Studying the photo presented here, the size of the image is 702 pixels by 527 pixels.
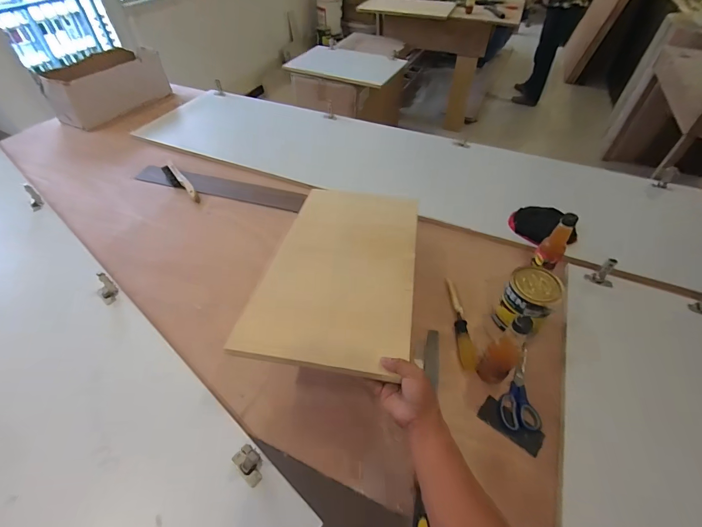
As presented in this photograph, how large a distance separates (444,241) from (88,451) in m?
0.933

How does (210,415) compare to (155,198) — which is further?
(155,198)

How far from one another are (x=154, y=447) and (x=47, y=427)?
0.183 m

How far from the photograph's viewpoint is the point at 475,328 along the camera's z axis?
2.593 ft

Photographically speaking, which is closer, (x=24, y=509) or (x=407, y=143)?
(x=24, y=509)

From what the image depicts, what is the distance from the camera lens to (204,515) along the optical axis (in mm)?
546

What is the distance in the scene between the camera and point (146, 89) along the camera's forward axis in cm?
155.8

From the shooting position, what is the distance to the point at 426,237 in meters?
1.031

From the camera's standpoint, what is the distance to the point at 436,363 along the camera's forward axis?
2.336 ft

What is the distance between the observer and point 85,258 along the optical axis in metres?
0.887

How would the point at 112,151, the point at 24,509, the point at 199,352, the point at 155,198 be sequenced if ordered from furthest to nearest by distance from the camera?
the point at 112,151, the point at 155,198, the point at 199,352, the point at 24,509

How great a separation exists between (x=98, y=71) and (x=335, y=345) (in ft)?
5.192

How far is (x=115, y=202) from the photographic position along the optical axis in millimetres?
1061

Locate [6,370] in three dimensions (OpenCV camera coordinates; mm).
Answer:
(-655, 203, 646)

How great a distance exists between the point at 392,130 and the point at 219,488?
51.10 inches

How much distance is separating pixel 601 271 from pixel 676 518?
1.621ft

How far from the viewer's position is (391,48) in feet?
7.811

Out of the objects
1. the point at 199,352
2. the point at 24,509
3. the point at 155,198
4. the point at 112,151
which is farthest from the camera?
the point at 112,151

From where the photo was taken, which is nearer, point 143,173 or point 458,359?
point 458,359

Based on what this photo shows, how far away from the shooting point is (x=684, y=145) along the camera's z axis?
6.061 feet

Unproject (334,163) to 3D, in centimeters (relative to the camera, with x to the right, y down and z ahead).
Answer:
(-6.9, -42.5, 143.7)

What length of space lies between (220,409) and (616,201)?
110.1 centimetres

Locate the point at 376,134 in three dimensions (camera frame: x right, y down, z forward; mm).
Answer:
(107, -531, 1401)
